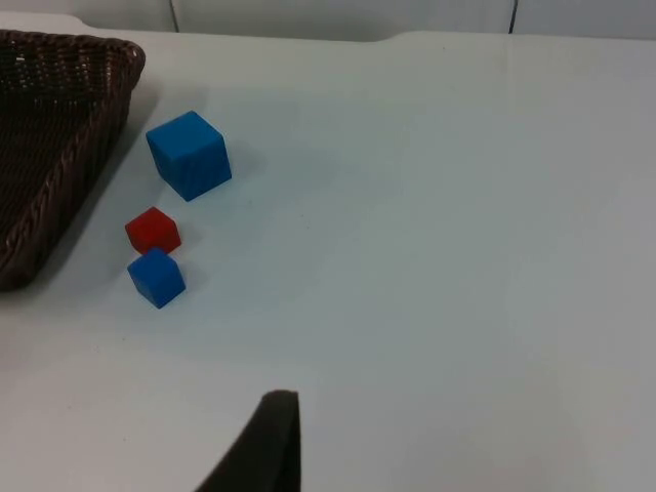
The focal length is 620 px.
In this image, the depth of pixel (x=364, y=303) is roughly 0.482 m.
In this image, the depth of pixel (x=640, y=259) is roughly 0.500 m.
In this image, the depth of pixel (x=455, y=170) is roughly 0.579 m.
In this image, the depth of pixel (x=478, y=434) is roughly 0.409 m.
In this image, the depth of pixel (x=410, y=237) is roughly 0.526 m.
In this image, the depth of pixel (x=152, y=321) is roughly 0.479 m.
